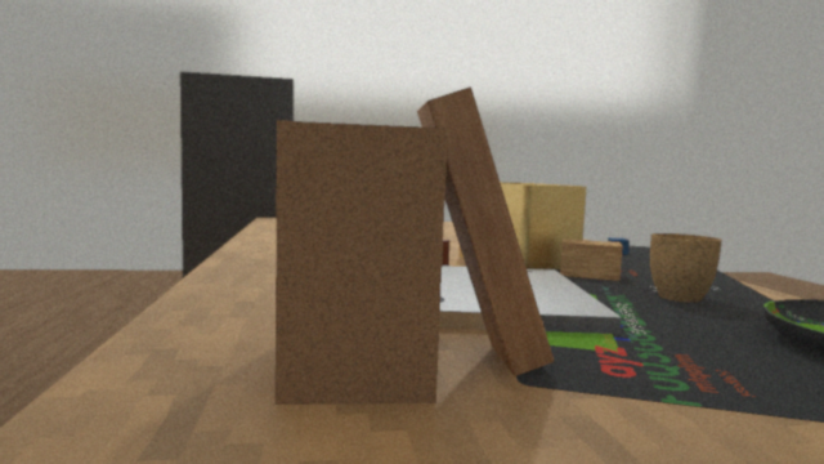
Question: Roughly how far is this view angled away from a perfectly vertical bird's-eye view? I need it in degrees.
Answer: 84

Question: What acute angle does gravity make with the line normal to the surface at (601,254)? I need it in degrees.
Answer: 90

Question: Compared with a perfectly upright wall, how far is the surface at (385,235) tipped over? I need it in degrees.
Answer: 0

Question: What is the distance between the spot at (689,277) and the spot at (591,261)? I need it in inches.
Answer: 4.5

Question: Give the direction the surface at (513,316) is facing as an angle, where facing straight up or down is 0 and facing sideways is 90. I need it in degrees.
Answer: 90

